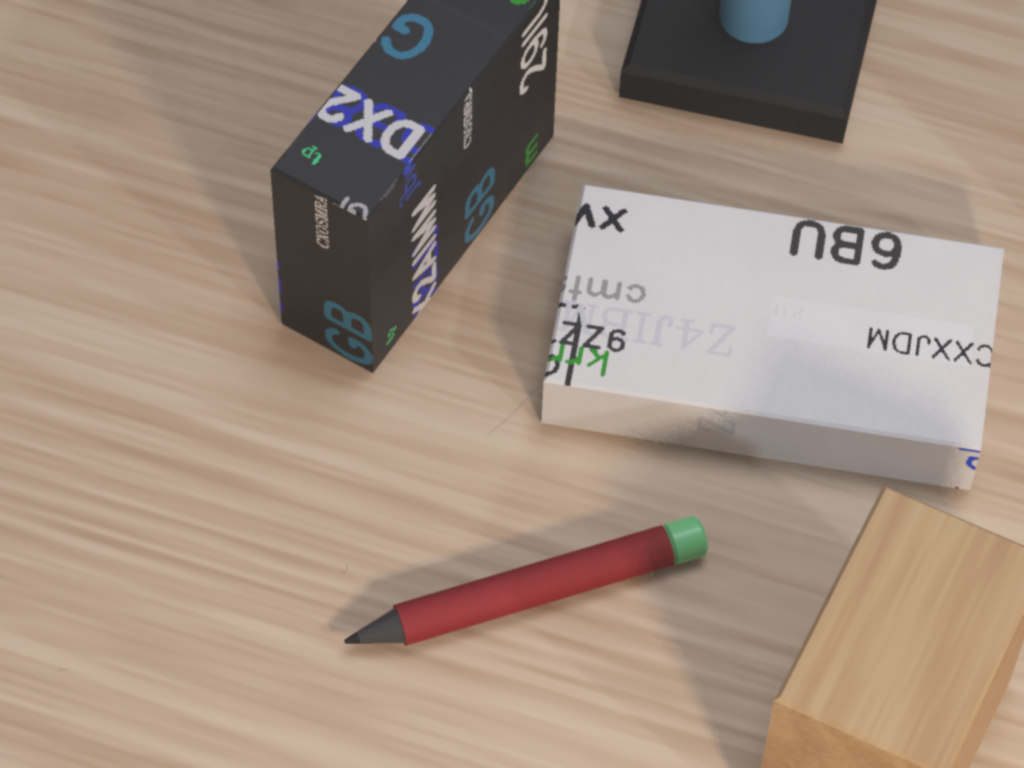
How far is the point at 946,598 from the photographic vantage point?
75.0 cm

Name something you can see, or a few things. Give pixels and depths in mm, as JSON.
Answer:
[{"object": "box", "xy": [409, 166], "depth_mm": 801}]

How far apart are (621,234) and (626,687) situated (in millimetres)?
118

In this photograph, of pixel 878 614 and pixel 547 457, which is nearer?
pixel 878 614

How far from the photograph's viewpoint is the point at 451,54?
0.818 meters

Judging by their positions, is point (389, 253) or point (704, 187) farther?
point (704, 187)

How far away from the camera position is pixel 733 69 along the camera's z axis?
0.885 m

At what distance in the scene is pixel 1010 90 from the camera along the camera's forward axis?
90.2 cm

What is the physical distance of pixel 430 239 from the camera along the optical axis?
841mm

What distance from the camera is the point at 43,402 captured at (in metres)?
0.846

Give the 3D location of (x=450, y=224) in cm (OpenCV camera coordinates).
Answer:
(-1.5, -4.0, 84.9)

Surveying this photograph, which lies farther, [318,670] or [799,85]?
[799,85]

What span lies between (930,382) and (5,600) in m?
0.232

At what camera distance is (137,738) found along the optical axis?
31.40 inches

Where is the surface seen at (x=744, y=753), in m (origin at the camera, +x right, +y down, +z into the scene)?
(0.055, 0.087, 0.798)

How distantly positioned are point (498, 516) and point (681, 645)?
5.6 cm

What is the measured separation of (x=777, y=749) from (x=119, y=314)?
0.215 m

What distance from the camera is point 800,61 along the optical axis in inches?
34.93
